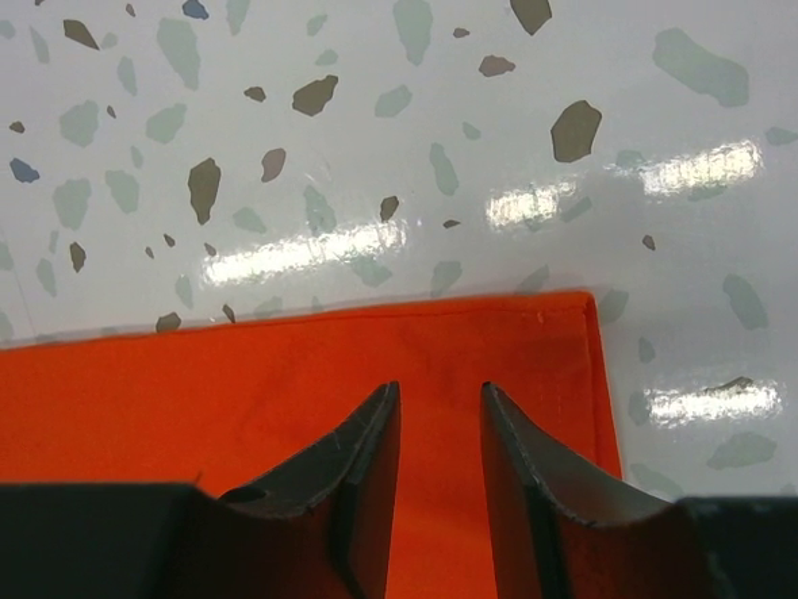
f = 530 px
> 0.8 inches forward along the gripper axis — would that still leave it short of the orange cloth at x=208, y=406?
yep
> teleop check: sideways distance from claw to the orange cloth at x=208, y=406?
97 millimeters to the left
